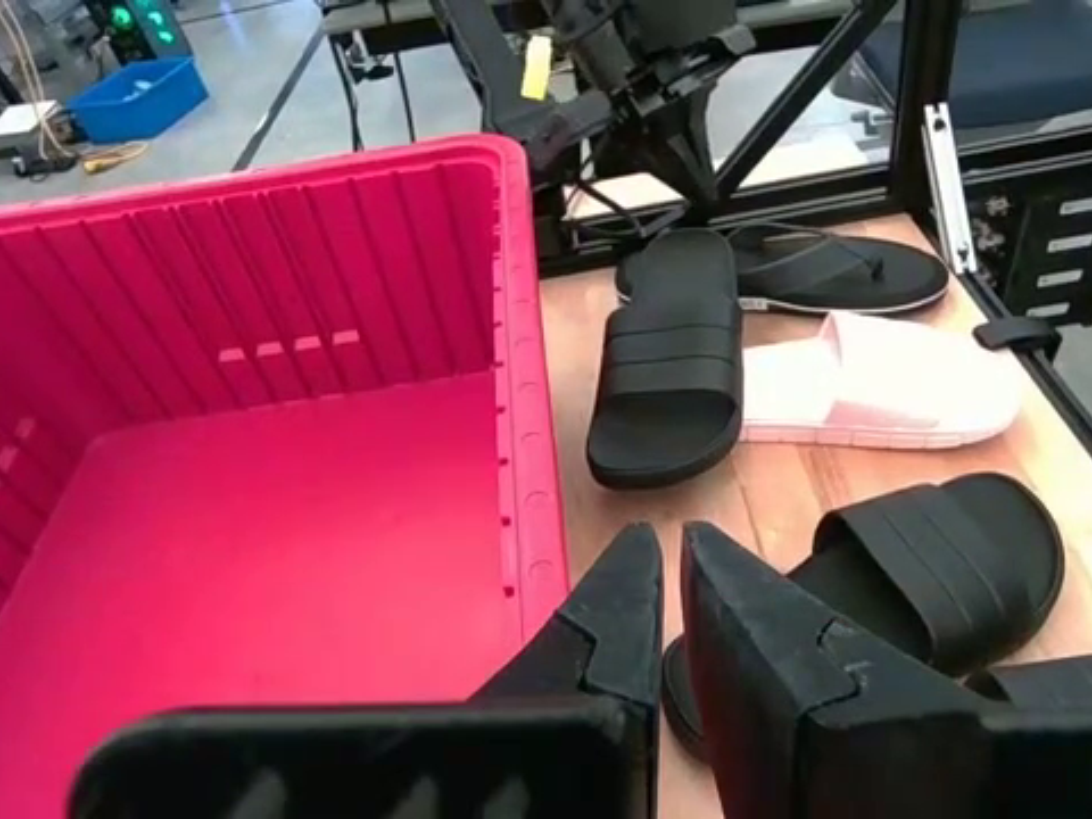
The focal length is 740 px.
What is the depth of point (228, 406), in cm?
64.0
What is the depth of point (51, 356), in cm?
57.4
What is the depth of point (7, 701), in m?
0.466
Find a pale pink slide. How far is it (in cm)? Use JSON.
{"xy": [883, 385], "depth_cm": 50.0}
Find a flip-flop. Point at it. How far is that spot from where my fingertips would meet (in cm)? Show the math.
Where the fingertips would meet: pixel (667, 545), depth ≈ 11.0 cm
Flip-flop: pixel (667, 406), depth ≈ 50.6 cm
Forward = object depth − fingertip depth = 50.6 − 11.0 = 39.6 cm
Right of the fingertips ≈ 3.7 cm
Down from the fingertips ≈ -2.6 cm
Distance = √(forward² + right² + down²) = √(39.6² + 3.7² + (-2.6)²) = 39.9 cm
